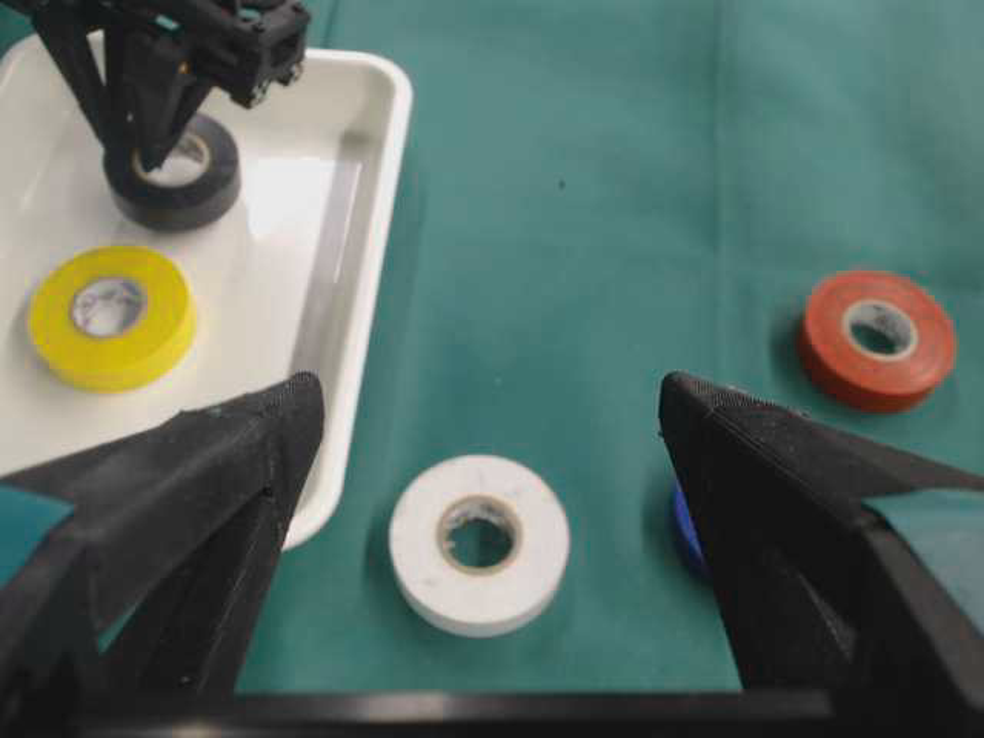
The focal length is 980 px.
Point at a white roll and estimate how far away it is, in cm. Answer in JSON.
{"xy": [466, 600], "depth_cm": 40.0}
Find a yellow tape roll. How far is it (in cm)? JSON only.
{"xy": [111, 322], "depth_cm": 47.4}
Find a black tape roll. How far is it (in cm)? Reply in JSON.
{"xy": [196, 203], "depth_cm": 49.3}
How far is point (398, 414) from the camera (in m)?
0.464
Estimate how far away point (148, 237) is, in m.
0.514
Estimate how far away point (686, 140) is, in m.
0.570
